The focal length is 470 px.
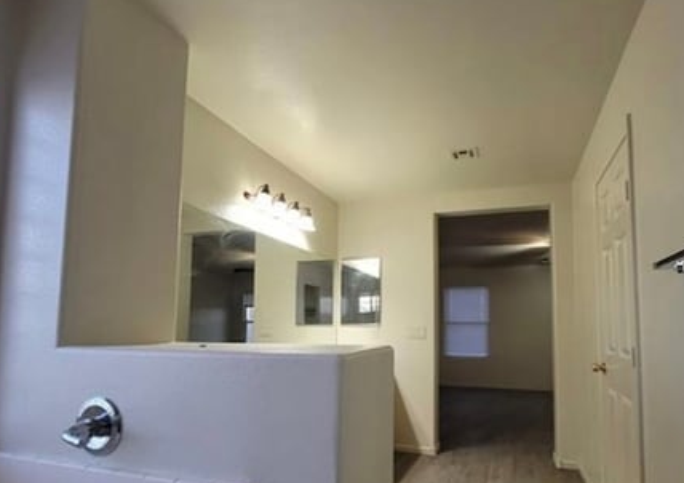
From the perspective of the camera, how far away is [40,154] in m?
1.60

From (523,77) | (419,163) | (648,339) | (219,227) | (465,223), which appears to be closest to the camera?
(648,339)

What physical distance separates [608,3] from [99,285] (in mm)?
2124

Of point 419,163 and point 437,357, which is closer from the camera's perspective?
point 419,163

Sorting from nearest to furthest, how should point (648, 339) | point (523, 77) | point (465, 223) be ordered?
1. point (648, 339)
2. point (523, 77)
3. point (465, 223)

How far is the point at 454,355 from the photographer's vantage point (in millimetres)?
8856

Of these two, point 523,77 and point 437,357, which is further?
point 437,357

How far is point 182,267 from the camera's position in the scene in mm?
2466

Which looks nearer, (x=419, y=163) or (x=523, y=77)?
(x=523, y=77)

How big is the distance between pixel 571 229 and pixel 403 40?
2.56 metres

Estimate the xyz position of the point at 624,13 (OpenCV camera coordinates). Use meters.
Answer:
(1.10, -0.88, 1.82)

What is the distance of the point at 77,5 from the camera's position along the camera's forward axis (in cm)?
167

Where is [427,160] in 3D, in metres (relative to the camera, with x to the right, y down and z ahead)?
(0.64, -0.59, 3.48)

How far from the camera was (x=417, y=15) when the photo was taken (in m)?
1.87

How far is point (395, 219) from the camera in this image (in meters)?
4.43

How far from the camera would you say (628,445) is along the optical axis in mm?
2105

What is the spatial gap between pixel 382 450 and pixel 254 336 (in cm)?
177

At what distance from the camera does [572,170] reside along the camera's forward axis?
3.64 m

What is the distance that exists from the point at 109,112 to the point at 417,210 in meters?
3.06

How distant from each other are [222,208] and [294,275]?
3.64ft

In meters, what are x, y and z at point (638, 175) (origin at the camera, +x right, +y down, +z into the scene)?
(1.24, -0.27, 1.92)

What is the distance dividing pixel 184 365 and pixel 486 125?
2.31 metres

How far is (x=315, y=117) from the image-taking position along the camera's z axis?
9.21ft
